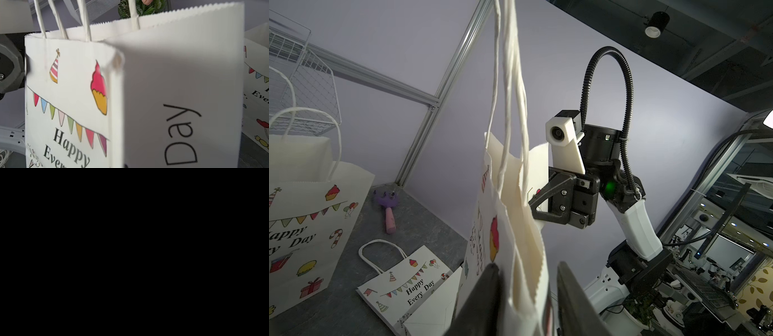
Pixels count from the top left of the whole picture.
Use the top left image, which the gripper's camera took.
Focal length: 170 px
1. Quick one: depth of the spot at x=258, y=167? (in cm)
That's 43 cm.
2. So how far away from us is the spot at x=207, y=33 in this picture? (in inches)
Approximately 3 in.
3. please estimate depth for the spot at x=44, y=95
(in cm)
I'd estimate 15 cm.
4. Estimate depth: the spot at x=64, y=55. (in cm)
Roughly 11 cm.
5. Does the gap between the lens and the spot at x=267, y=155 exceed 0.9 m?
no
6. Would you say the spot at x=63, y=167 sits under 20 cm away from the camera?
yes
